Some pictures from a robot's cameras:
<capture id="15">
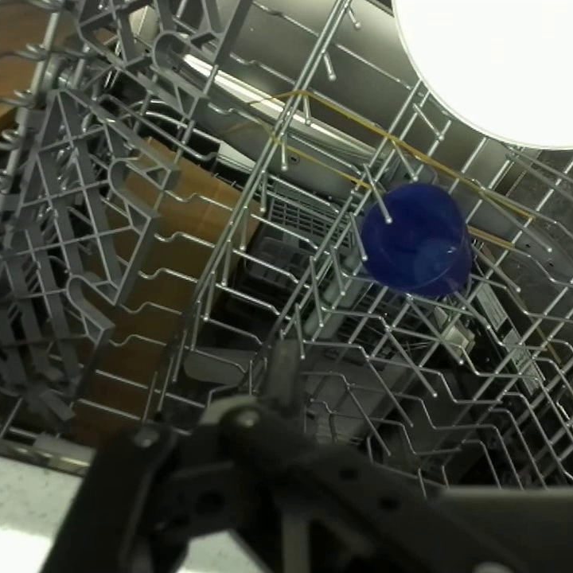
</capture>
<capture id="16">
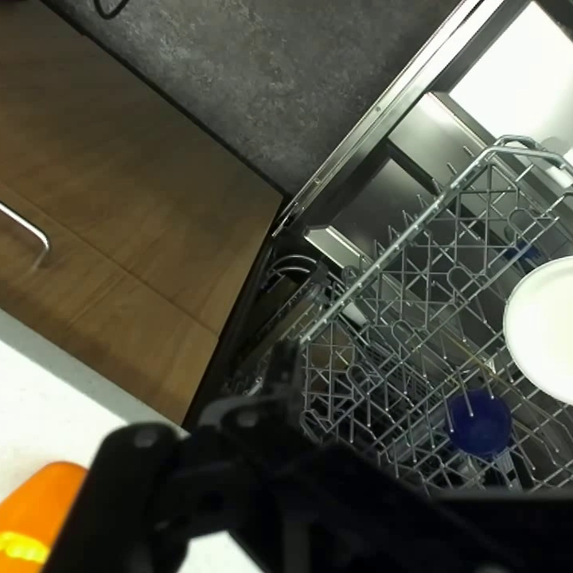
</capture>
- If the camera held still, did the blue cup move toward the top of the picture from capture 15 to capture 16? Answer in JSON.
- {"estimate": "no"}
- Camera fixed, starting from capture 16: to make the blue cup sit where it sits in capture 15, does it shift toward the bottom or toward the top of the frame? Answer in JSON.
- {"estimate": "toward the top"}
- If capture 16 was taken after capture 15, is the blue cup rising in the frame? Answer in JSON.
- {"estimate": "no"}
